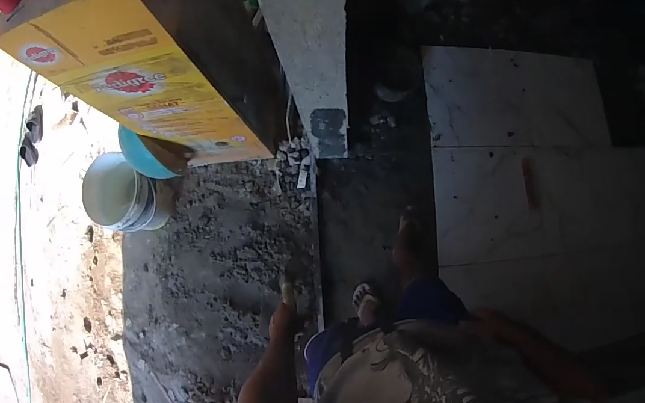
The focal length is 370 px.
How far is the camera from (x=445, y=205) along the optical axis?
1493 mm

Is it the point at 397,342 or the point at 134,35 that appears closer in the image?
the point at 397,342

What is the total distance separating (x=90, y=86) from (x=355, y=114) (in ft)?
3.54

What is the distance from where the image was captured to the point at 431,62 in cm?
153.8

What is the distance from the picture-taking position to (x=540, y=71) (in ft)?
4.86

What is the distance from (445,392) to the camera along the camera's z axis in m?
0.31

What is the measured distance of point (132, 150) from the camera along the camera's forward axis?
1223 millimetres

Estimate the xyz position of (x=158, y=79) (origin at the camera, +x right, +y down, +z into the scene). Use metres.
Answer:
(-0.399, -0.287, 0.794)

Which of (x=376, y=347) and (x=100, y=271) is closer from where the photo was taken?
(x=376, y=347)

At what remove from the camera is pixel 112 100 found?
883 millimetres

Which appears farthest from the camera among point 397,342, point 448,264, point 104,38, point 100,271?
point 100,271

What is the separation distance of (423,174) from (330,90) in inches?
32.15

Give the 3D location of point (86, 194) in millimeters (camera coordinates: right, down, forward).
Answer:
(-980, -14, 1306)

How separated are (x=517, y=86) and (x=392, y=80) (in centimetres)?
60.3

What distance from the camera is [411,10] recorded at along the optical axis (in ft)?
5.07

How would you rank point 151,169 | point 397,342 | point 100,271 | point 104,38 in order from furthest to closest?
point 100,271 → point 151,169 → point 104,38 → point 397,342

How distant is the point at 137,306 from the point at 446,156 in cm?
164.1

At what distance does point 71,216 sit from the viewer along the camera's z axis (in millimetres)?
1863

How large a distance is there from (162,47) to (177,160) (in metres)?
0.93

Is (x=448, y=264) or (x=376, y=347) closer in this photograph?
(x=376, y=347)

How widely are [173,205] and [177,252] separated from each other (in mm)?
220

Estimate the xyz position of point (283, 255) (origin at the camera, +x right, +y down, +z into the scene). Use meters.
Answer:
(-0.163, 0.226, 1.526)

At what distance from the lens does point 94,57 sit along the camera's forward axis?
64.2 centimetres
